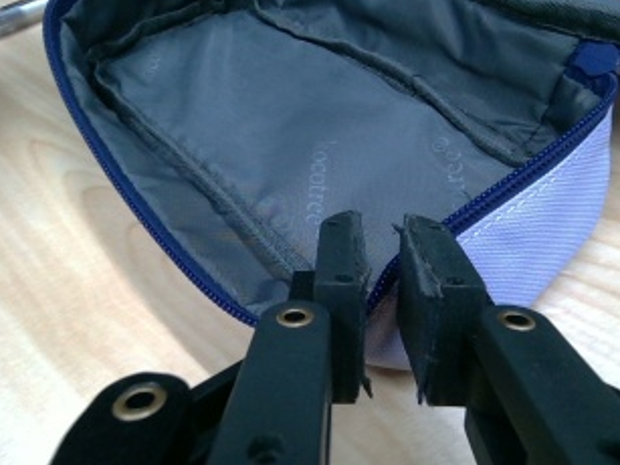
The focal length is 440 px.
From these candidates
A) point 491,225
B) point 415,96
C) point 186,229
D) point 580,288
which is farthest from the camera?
point 415,96

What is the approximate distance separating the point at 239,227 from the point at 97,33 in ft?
0.415

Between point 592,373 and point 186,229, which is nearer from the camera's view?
point 592,373

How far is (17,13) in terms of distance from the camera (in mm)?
255

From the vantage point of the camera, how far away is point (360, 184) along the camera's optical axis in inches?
6.34

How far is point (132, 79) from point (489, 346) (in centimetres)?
20.4

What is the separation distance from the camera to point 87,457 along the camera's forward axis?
0.167 feet

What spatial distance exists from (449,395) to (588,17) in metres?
0.131

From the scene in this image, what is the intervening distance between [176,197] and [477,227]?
116mm

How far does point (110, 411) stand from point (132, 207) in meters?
0.081

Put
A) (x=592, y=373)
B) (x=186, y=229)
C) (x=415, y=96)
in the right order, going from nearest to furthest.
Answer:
1. (x=592, y=373)
2. (x=186, y=229)
3. (x=415, y=96)

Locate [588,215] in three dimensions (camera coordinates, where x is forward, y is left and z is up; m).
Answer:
(0.110, -0.073, 0.005)

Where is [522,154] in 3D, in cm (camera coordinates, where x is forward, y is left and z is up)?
(15.3, -7.7, 2.8)

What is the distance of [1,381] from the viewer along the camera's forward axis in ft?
0.446

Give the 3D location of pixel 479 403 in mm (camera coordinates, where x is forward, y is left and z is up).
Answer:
(73, -29, -29)

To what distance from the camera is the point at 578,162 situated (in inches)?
3.91

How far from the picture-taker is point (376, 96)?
0.607 feet

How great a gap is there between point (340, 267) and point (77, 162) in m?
0.153

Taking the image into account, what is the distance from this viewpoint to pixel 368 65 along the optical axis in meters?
0.195

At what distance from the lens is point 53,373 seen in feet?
0.444

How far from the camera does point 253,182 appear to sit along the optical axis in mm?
168

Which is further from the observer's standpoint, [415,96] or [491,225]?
[415,96]

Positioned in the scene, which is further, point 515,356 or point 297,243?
point 297,243
